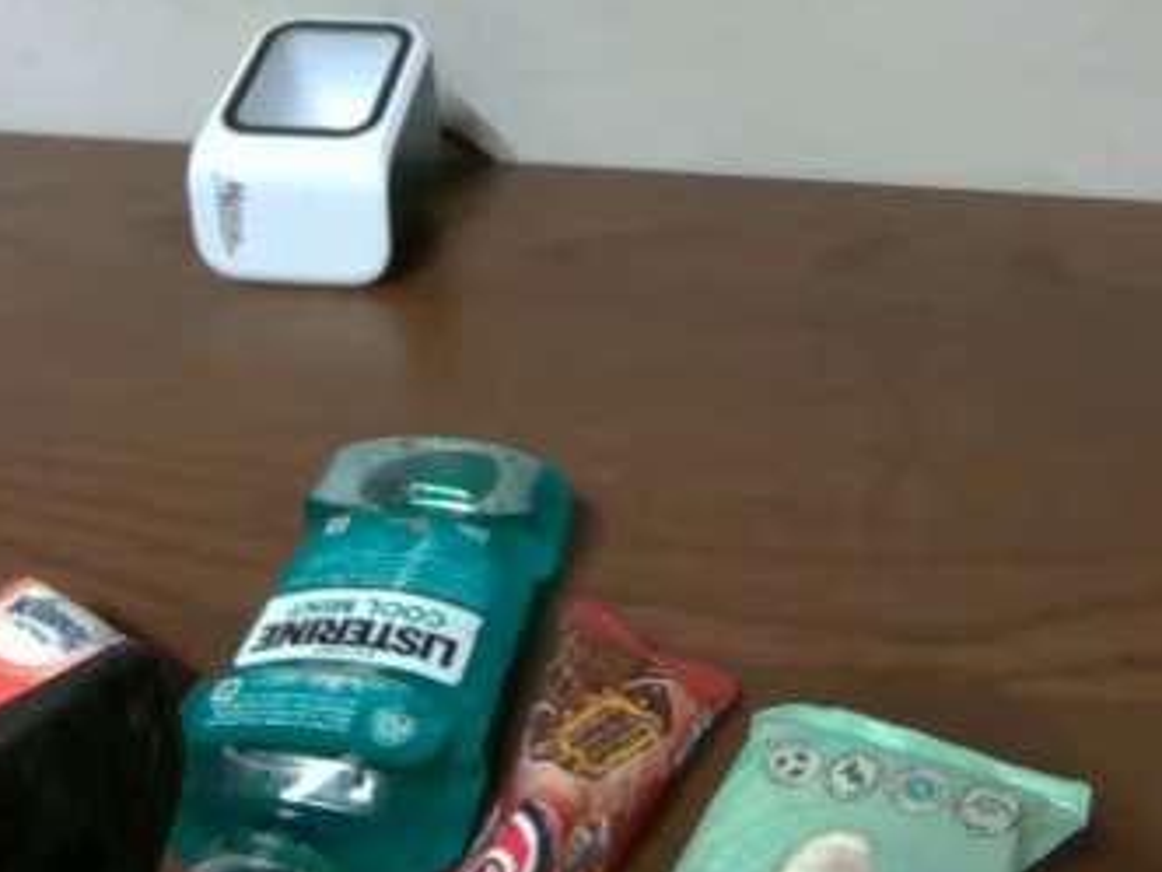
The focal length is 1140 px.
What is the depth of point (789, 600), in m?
0.34
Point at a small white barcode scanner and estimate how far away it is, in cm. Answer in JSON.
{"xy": [316, 141], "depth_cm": 47.7}
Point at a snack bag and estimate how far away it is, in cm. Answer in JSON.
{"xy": [29, 635], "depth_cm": 28.1}
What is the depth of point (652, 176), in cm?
60.8
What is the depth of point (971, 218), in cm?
57.2
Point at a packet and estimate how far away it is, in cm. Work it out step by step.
Pixel: (862, 845)
Edges: (694, 835), (1069, 835)
Size in the image = 1069 - 694 = 375 px
Actual size ≈ 8.0 cm
Depth = focal length · actual size / size in the image = 1140 · 8.0 / 375 = 24.3 cm
